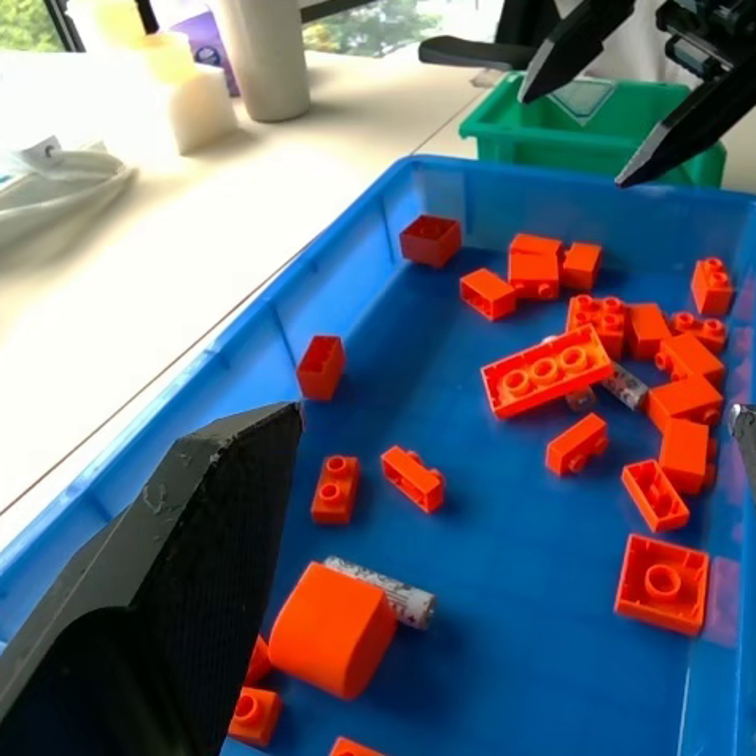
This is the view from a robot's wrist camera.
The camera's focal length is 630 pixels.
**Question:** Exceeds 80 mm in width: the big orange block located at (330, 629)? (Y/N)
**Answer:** N.

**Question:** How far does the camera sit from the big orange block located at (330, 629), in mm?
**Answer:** 200 mm.

